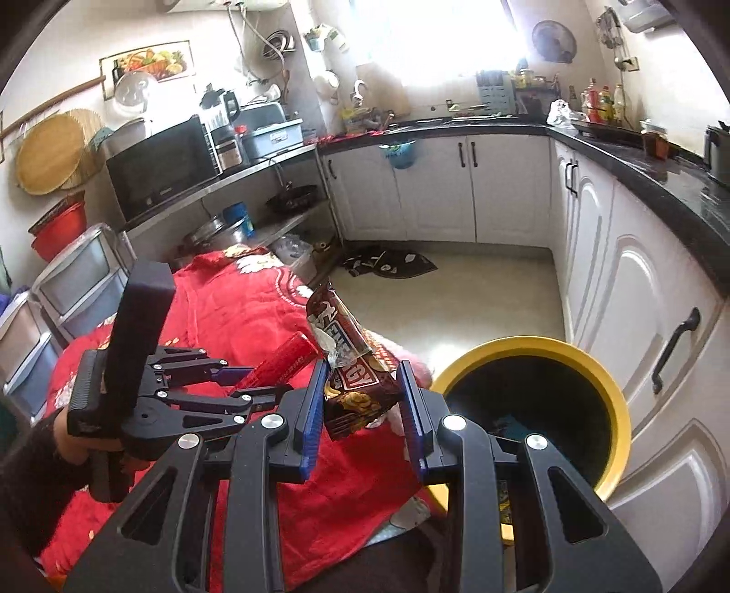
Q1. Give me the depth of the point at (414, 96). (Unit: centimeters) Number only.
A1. 151.0

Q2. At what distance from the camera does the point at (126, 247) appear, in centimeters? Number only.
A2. 68.3

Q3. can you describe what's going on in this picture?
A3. a gripper is holding a brown snack wrapper near a yellow-rimmed bin in a kitchen, with a red cloth and another gripper on the left.

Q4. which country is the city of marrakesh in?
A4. morocco

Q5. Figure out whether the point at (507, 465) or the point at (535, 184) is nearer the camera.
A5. point at (507, 465)

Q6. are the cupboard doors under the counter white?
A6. yes, they're white

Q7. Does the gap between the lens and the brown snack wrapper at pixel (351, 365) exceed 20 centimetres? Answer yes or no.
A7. No.

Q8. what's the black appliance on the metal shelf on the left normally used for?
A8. heating up food

